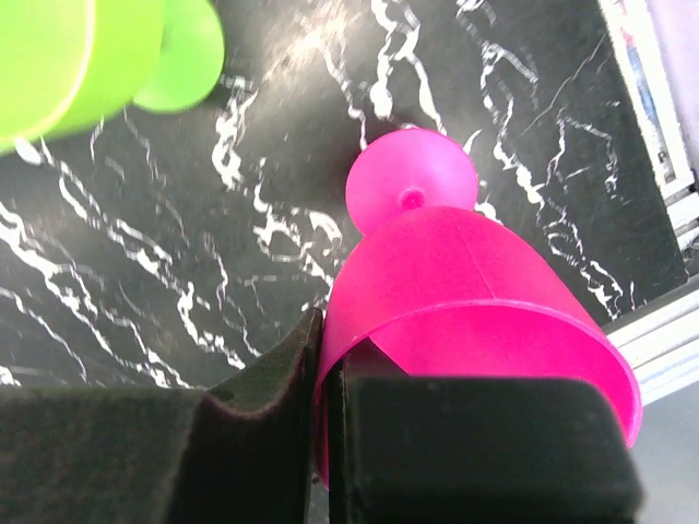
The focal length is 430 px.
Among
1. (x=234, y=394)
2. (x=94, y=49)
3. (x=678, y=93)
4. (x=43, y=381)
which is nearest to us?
(x=234, y=394)

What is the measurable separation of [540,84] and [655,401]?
0.302 metres

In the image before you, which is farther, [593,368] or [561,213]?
[561,213]

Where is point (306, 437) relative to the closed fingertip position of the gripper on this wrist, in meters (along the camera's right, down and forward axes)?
(-0.002, 0.022, -0.052)

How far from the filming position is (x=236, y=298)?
31.3 centimetres

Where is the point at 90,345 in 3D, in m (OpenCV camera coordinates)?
(-0.195, 0.060, 0.319)

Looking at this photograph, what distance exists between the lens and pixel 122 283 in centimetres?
30.2

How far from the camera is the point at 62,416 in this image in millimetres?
32

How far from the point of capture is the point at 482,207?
0.982 feet

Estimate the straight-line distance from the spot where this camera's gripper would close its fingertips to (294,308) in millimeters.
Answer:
174

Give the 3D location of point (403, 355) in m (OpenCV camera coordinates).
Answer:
(0.020, 0.034, 0.162)

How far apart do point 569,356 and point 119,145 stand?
0.272 metres

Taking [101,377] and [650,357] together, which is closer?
[101,377]

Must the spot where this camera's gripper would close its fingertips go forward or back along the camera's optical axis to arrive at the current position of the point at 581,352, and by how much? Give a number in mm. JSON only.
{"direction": "back", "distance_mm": 26}

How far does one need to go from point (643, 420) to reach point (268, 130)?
412 mm

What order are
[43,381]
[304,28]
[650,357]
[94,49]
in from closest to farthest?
[94,49]
[304,28]
[43,381]
[650,357]

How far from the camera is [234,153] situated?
27.4 centimetres

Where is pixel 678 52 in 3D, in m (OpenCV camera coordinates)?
(0.202, -0.131, 0.262)

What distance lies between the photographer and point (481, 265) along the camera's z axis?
102 millimetres

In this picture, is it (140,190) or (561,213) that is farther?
(561,213)

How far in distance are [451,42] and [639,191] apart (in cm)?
17.3

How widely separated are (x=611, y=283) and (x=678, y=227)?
0.202 ft

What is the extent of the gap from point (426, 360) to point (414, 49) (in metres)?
0.193

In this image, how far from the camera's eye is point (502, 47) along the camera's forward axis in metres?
0.261

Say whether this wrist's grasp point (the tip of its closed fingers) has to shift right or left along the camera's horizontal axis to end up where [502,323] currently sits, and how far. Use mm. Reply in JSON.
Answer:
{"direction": "right", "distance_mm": 64}

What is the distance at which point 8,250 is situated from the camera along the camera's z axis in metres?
0.288

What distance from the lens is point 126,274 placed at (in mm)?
300
